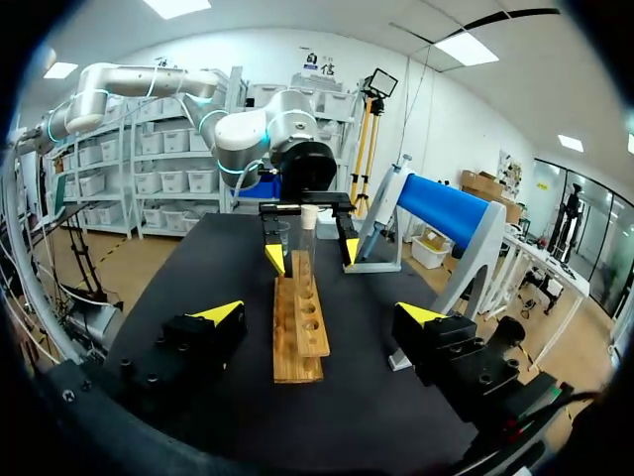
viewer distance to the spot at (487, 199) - 2.3 metres
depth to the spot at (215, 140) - 0.3 metres
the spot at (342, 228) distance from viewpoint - 0.3 metres
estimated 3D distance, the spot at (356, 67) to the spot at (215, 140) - 2.5 metres
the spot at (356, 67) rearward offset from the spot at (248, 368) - 1.7 metres
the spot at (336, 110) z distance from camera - 1.7 metres
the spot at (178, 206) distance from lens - 2.0 metres
